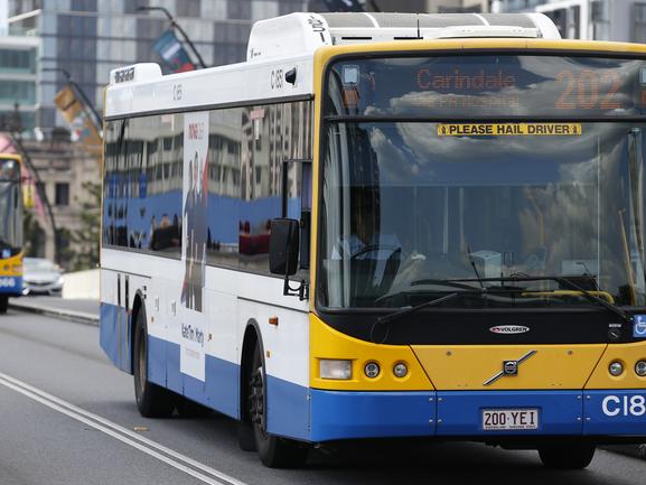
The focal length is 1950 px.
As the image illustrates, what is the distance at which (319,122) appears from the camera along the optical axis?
11.9 m

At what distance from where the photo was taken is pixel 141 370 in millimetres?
17990

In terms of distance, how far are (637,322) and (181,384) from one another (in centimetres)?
521

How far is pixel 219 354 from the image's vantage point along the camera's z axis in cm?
1461

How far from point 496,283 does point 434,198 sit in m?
0.64

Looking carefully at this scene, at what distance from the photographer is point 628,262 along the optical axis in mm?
11965

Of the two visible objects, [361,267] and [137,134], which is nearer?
[361,267]

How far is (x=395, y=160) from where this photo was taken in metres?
11.9

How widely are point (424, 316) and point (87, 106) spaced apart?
6458 centimetres

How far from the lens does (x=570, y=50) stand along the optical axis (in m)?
12.0

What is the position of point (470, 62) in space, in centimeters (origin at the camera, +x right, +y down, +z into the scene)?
(91, -111, 1199)

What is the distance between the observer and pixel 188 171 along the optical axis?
15.9 meters

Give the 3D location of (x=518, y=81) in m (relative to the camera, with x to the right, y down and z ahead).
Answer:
(1.21, -1.00, 12.02)

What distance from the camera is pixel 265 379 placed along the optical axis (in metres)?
13.1

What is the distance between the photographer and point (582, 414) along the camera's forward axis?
39.0 feet

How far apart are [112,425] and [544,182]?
6187 millimetres

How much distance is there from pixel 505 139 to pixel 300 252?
1.44m

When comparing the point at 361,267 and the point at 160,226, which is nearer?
the point at 361,267

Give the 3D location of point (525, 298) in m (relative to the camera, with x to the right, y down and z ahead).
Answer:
(1.23, 0.34, 11.83)

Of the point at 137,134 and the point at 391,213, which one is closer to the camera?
the point at 391,213

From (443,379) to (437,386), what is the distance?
66 millimetres
